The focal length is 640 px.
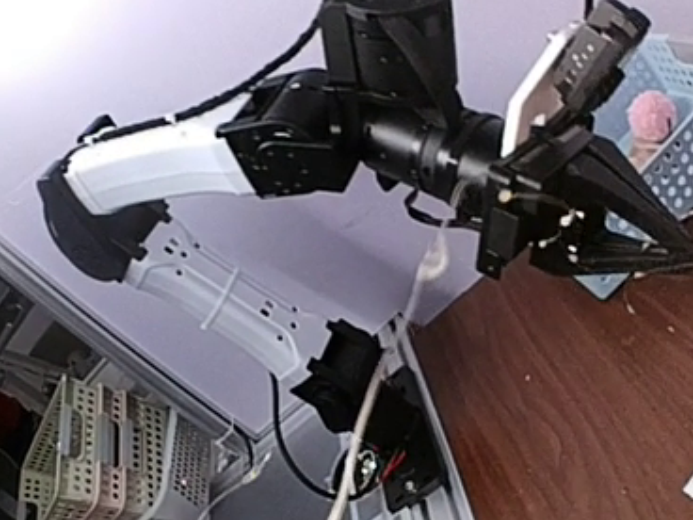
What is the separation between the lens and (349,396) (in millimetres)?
580

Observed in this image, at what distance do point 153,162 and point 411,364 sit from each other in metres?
0.43

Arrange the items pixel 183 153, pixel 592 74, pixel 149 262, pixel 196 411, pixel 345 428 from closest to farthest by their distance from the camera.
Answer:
pixel 592 74
pixel 183 153
pixel 149 262
pixel 345 428
pixel 196 411

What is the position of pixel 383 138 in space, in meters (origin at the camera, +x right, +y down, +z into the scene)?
(0.022, -0.070, 0.365)

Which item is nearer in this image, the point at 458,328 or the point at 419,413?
the point at 419,413

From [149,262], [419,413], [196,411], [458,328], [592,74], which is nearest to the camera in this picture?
[592,74]

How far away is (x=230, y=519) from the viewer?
79.3 centimetres

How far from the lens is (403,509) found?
1.904 ft

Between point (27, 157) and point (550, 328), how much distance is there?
2.071ft

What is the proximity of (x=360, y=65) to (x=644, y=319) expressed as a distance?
35.4 centimetres

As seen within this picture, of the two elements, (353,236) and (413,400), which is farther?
(353,236)

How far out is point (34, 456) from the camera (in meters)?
0.93

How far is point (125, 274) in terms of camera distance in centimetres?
54.7

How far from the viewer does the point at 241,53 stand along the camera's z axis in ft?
2.30

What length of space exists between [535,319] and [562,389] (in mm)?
109

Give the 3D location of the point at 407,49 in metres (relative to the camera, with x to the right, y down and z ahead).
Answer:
(0.032, -0.107, 0.315)

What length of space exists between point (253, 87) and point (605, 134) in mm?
484

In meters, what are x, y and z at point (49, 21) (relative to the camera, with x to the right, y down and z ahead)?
(-0.338, -0.281, 0.652)

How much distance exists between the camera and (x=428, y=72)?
1.069 feet

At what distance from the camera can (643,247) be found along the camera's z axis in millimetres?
304

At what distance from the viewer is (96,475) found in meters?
0.74

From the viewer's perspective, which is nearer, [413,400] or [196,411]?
[413,400]

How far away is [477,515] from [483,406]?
12.4 centimetres
